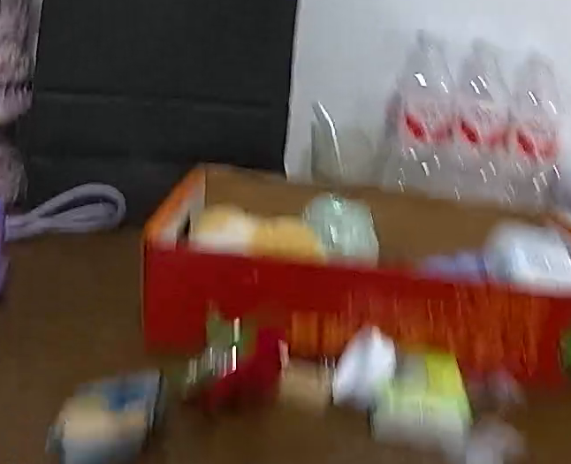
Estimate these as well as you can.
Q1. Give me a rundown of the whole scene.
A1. A red open box with a few items inside sits on a brown surface, with several small colourful items blurred in front of it. Behind it are clear plastic bottles with red-marked labels against a pale background, plus a large black panel-like shape. A purple cord-like loop is off to the left.

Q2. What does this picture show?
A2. A blurry view of an open red box on a brown surface, with small colourful items in front and clear bottles behind.

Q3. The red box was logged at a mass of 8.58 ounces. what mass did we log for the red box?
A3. 8.58 ounces

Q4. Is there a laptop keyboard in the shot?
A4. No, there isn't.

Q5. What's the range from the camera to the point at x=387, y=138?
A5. approximately 0.707 metres

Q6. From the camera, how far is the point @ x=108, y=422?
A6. approximately 0.270 metres

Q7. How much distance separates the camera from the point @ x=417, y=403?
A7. approximately 0.322 metres

